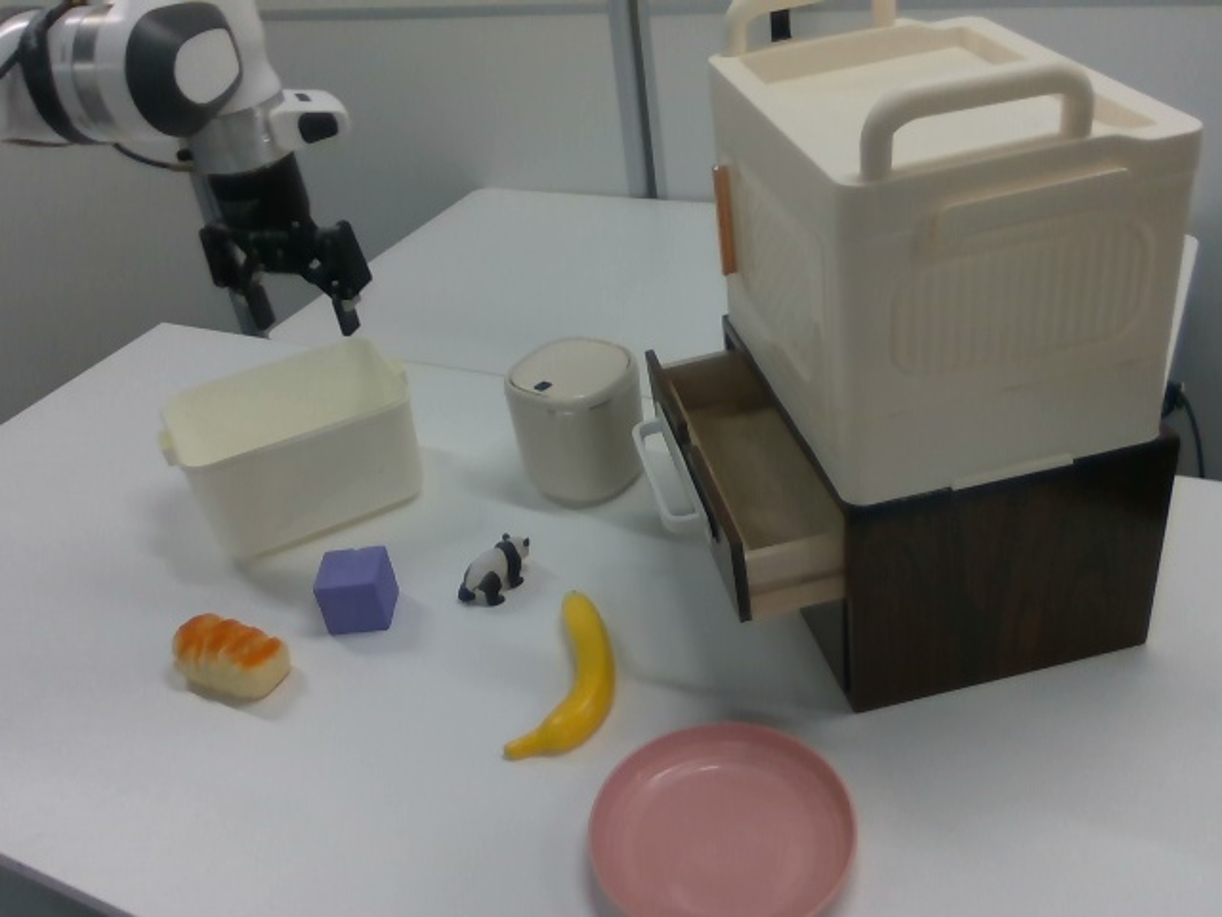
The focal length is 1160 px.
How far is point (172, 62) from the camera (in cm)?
80.8
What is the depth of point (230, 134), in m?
0.918
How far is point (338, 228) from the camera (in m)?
0.991
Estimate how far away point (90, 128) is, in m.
0.838
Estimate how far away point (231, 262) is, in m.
1.065
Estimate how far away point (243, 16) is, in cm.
88.9
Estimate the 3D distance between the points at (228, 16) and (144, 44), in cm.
9.7
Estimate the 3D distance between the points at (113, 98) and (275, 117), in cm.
14.7
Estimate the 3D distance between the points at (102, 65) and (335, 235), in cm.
23.3
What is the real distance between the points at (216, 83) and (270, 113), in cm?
8.1
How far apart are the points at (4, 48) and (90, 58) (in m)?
0.074
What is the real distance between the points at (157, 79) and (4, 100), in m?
0.119
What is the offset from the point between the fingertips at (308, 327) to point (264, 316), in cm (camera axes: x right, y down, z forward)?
-4.3, -1.2, 0.7
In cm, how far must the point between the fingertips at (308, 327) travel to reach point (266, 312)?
4.5
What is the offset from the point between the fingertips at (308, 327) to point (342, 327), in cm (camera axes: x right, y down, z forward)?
3.9, 0.3, -2.9
